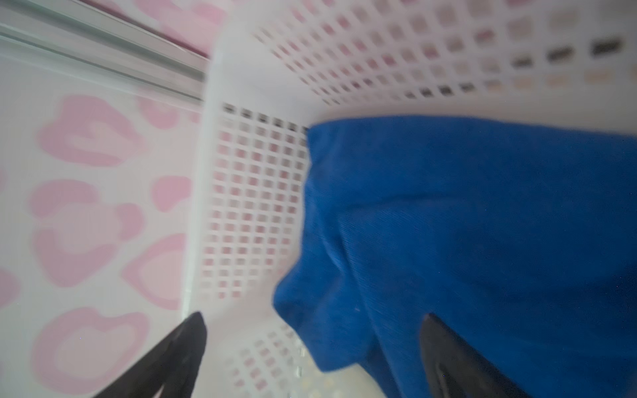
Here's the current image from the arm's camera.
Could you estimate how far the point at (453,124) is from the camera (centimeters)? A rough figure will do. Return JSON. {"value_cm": 12}
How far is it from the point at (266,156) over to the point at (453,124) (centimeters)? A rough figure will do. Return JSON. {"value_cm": 15}
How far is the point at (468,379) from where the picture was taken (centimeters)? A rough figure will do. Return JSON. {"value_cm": 7}
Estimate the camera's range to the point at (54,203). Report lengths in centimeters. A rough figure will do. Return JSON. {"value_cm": 17}
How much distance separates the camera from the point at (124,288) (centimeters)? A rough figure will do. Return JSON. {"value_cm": 20}
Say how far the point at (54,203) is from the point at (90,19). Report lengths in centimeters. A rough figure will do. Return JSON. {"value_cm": 13}
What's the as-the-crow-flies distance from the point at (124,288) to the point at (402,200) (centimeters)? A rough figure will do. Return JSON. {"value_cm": 24}
